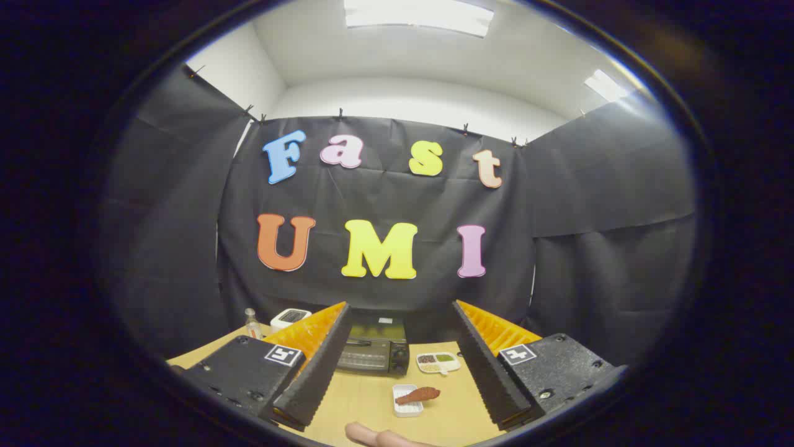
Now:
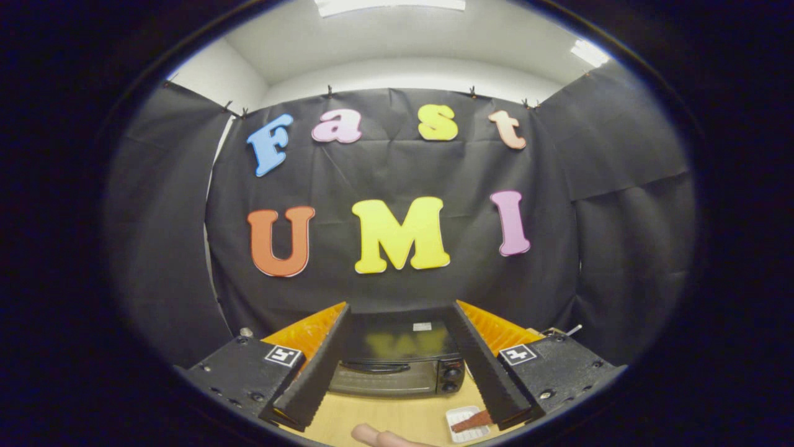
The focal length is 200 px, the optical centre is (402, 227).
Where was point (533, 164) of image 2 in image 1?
[504, 202]
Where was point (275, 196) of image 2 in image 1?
[283, 203]
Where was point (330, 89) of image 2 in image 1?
[341, 112]
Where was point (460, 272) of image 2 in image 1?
[423, 285]
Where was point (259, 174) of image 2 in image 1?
[271, 181]
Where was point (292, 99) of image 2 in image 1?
[307, 114]
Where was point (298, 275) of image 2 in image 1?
[295, 271]
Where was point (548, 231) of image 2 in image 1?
[508, 260]
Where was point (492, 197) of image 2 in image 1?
[459, 229]
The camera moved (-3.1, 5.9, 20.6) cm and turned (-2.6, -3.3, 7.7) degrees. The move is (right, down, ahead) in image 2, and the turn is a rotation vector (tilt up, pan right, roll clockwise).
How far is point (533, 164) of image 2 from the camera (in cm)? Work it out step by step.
Same point in image 1: (504, 202)
Lens distortion: too large to triangulate
Depth by eye ~ 76.0 cm
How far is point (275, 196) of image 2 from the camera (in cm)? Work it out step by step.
Same point in image 1: (283, 203)
Lens distortion: too large to triangulate
Depth by eye ~ 71.8 cm
